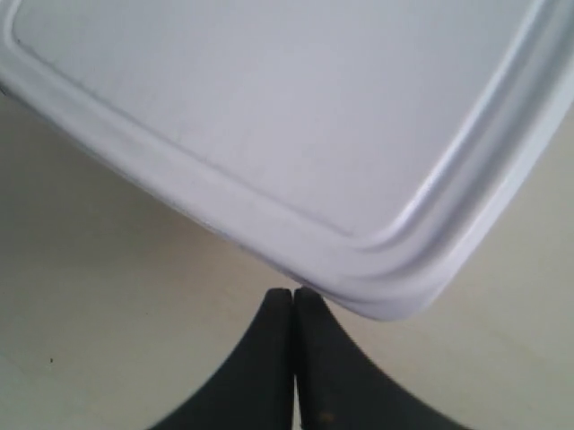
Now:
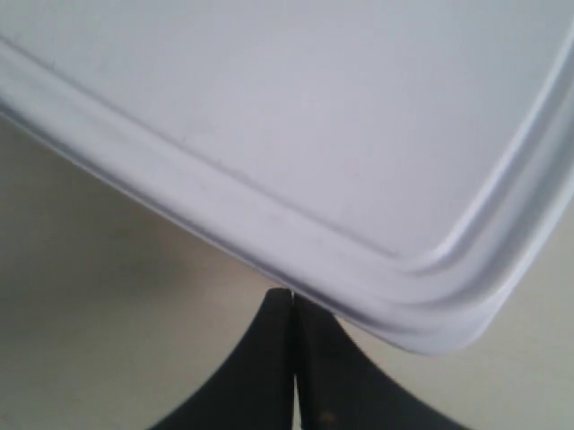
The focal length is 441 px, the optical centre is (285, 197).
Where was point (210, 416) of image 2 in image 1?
on the gripper
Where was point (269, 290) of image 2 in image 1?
on the gripper
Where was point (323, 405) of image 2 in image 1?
on the gripper
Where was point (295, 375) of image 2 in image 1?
on the gripper
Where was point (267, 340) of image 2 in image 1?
on the gripper
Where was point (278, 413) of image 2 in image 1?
on the gripper
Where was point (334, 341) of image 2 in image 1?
on the gripper
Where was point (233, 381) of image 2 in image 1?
on the gripper
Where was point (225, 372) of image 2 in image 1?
on the gripper
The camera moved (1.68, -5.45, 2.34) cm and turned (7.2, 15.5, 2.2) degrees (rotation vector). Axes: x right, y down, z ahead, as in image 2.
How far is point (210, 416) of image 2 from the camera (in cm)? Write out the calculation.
In image 1: it moves with the camera, so can't triangulate
Estimated depth ≈ 6.4 cm
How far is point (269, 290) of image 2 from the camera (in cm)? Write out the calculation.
In image 1: it moves with the camera, so can't triangulate
Estimated depth ≈ 11.4 cm
